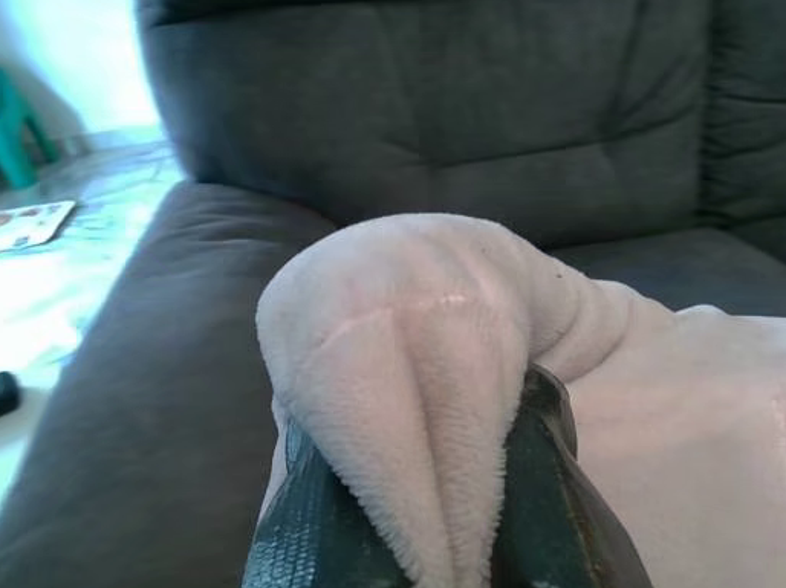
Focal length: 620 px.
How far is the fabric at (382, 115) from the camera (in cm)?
80.7
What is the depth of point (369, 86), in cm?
75.1
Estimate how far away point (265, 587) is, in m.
0.056
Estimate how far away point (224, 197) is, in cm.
76.3
